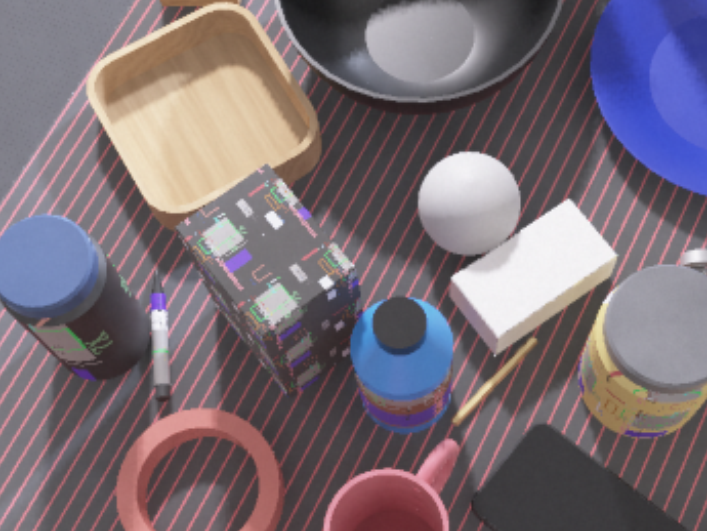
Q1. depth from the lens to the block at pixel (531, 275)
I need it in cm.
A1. 70.6 centimeters

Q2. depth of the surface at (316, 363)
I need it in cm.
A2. 70.2 centimeters

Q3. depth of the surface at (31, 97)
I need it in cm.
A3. 171.8 centimeters

